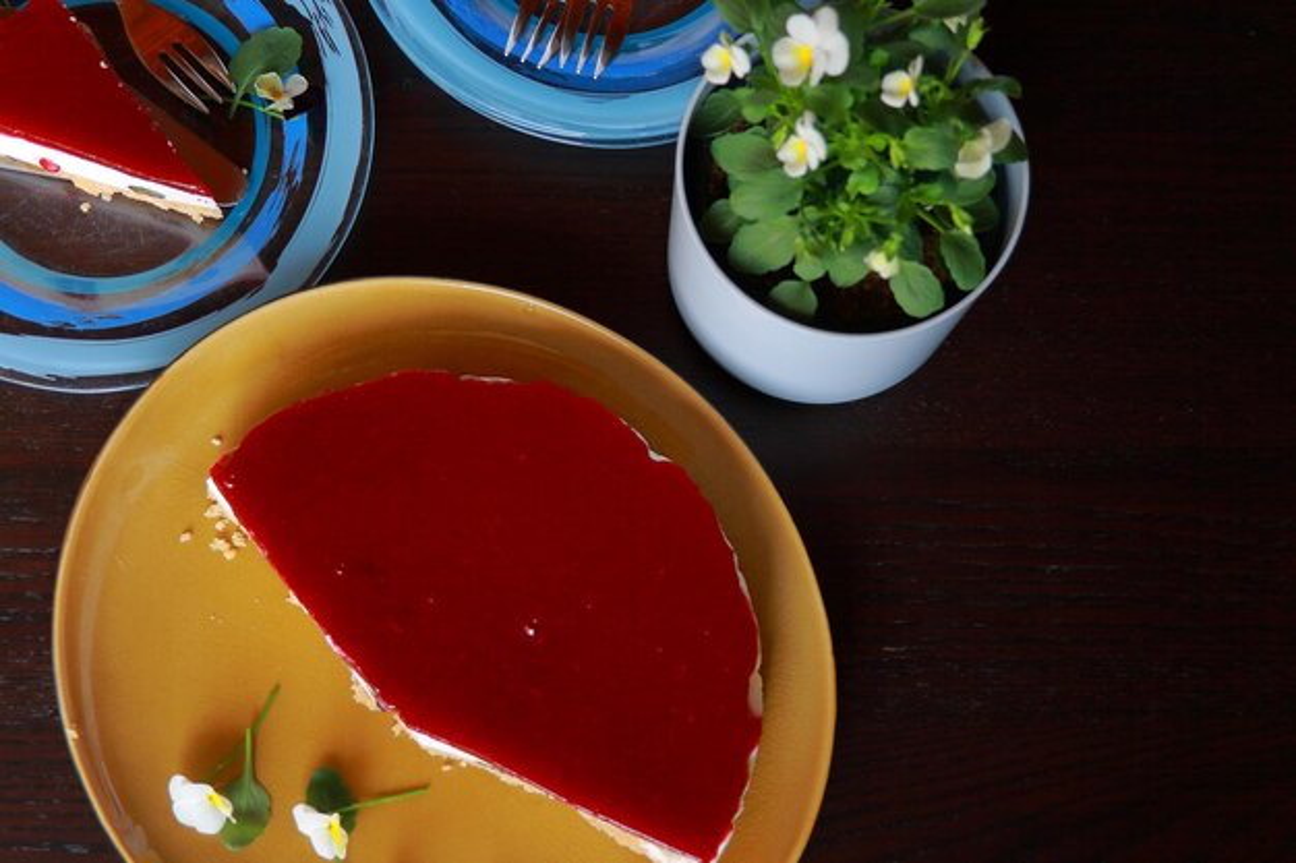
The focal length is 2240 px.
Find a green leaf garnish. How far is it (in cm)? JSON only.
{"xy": [245, 801], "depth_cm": 78.7}
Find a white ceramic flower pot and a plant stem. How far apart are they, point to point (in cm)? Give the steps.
White ceramic flower pot: at (796, 342), depth ≈ 76.7 cm
Plant stem: at (247, 733), depth ≈ 79.3 cm
Gap across the image ≈ 23.7 cm
Depth gap = 79.3 - 76.7 = 2.6 cm
Distance = sqrt(gap across the image^2 + depth gap^2) = sqrt(23.7^2 + 2.6^2) = 23.8 cm
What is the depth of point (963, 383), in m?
0.85
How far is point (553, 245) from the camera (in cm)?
84.4
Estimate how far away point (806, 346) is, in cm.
76.7
